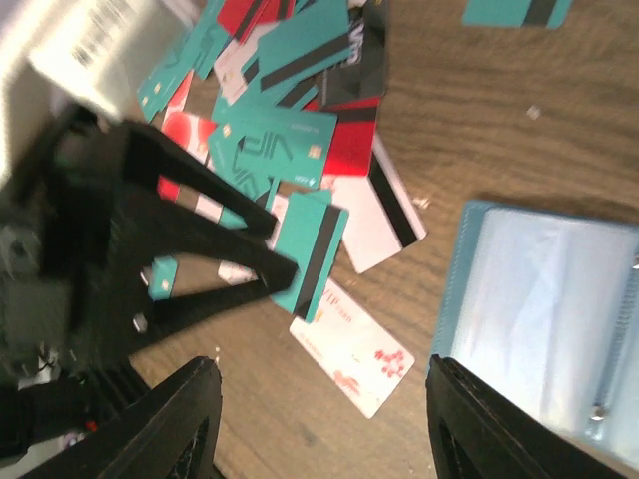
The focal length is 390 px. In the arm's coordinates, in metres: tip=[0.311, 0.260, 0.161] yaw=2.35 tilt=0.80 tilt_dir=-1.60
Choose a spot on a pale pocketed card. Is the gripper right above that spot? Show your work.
Pale pocketed card: pixel (355, 351)
Going straight down, the gripper lands at: (470, 328)
Error right in the image ≈ -0.078 m
Error up in the image ≈ -0.022 m
Image right, in the arm's axes = (cos(yaw), sin(yaw)) = (cos(2.35), sin(2.35)) = (-0.703, 0.711)
Image up, in the arm's axes = (-sin(yaw), cos(yaw)) = (-0.711, -0.703)
Move = error right × image right + error up × image up = -0.078 × (-0.703, 0.711) + (-0.022) × (-0.711, -0.703) = (0.070, -0.040) m
Goal = tip + move = (0.311, 0.260) + (0.070, -0.040) = (0.381, 0.220) m
Distance to move = √(0.070² + (-0.040)²) = 0.081 m
Lined up (within 0.02 m)? 0.081 ≥ 0.02, so no
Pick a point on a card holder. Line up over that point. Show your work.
Card holder: pixel (537, 314)
Going straight down, the gripper lands at: (470, 328)
Error right in the image ≈ 0.032 m
Error up in the image ≈ 0.009 m
Image right, in the arm's axes = (cos(yaw), sin(yaw)) = (cos(2.35), sin(2.35)) = (-0.703, 0.711)
Image up, in the arm's axes = (-sin(yaw), cos(yaw)) = (-0.711, -0.703)
Move = error right × image right + error up × image up = 0.032 × (-0.703, 0.711) + 0.009 × (-0.711, -0.703) = (-0.029, 0.016) m
Goal = tip + move = (0.311, 0.260) + (-0.029, 0.016) = (0.282, 0.276) m
Distance to move = √((-0.029)² + 0.016²) = 0.033 m
Lined up before the move (within 0.02 m)? 0.033 ≥ 0.02, so no
